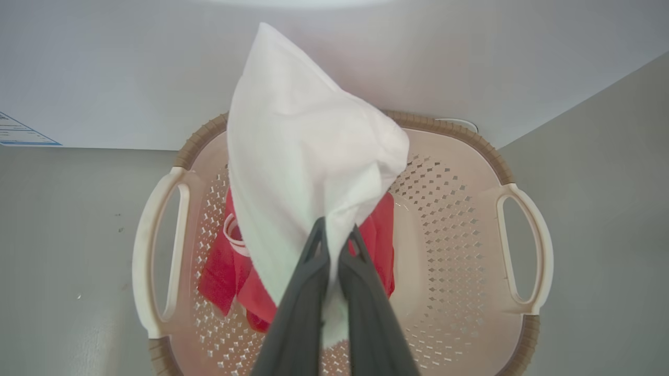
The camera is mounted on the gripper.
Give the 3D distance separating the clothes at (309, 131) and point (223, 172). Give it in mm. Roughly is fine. 136 mm.
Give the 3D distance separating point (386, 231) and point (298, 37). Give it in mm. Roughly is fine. 203 mm.
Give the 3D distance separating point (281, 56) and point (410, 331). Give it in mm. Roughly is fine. 294 mm.
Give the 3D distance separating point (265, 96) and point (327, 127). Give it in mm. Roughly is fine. 42 mm.
